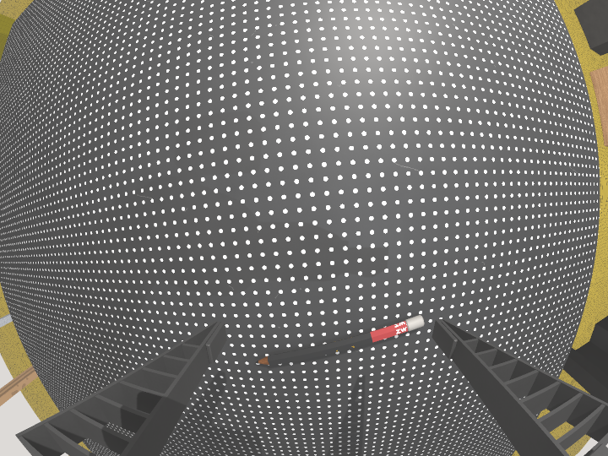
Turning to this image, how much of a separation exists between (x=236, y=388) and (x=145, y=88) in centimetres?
29.8

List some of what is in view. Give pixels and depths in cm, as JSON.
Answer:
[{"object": "pencil", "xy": [344, 343], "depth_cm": 19.0}]

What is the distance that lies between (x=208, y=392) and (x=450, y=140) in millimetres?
329

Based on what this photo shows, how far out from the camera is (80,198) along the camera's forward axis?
0.20 m

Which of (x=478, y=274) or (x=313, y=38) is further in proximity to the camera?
(x=478, y=274)

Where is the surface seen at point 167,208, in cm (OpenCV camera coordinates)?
(-11.3, -1.6, 19.0)

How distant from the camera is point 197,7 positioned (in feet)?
0.52

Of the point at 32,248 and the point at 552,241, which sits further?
the point at 32,248

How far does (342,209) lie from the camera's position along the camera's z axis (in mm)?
182

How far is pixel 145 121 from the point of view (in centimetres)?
17.9

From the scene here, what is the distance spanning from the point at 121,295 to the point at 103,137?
6.28 inches

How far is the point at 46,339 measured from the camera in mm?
241

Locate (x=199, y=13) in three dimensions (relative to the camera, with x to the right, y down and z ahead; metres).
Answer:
(-0.095, -0.195, 0.160)

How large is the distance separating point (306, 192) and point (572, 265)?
1.040 ft

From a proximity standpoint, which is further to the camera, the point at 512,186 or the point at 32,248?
the point at 32,248

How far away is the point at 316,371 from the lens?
206 millimetres

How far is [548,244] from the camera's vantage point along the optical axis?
0.17 m

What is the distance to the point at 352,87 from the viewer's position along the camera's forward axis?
6.59 inches
